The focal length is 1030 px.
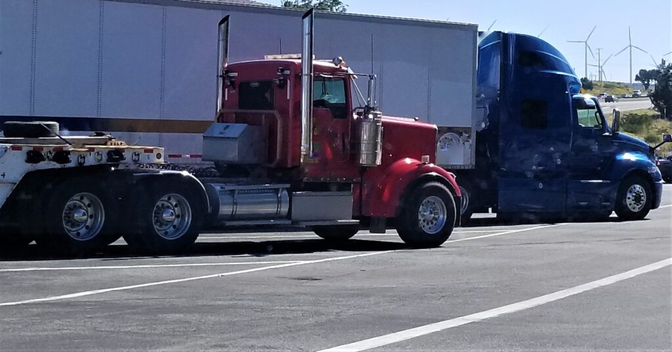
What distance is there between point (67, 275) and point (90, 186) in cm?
221

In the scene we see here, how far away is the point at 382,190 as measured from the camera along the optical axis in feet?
53.4

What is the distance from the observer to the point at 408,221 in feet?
53.1

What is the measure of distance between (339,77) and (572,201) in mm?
7951

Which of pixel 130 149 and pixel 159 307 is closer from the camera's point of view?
pixel 159 307

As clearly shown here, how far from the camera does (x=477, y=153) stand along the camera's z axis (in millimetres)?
21547

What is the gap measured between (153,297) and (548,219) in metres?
14.3

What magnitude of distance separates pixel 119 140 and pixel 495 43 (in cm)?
872

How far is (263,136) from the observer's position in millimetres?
15875

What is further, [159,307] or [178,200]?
[178,200]

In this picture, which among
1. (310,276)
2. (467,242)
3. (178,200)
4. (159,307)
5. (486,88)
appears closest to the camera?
(159,307)

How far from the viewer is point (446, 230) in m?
16.5

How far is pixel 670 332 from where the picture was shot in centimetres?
901

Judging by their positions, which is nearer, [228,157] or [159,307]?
[159,307]

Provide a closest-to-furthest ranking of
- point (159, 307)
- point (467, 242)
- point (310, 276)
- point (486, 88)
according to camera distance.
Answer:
point (159, 307)
point (310, 276)
point (467, 242)
point (486, 88)

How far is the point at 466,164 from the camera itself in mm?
20484

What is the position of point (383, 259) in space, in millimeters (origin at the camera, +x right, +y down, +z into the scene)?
(665, 1169, 14359)

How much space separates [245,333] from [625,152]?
15.8 meters

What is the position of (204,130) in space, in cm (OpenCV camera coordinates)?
(-228, -79, 1778)

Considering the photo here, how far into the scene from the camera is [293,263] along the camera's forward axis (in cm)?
1369

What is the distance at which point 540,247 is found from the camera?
16.3 m

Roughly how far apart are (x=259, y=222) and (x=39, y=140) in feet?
11.3

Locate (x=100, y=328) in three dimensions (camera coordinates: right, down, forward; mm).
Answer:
(-1969, 1273, 8578)
